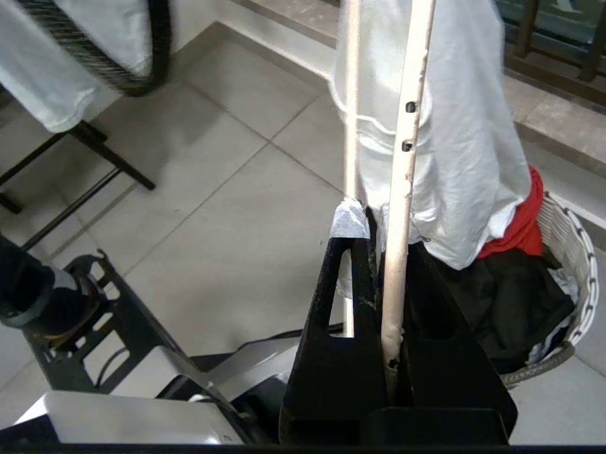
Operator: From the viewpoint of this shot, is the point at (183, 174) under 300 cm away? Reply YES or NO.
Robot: YES
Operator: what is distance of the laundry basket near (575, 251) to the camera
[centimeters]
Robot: About 57.7 cm from the camera.
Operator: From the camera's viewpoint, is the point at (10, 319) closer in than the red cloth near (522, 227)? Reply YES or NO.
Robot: YES
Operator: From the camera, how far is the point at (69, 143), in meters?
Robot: That's 1.670 m.
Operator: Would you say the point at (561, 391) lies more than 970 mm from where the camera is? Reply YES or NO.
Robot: NO
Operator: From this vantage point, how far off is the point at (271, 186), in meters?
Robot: The point at (271, 186) sits about 1.246 m away.
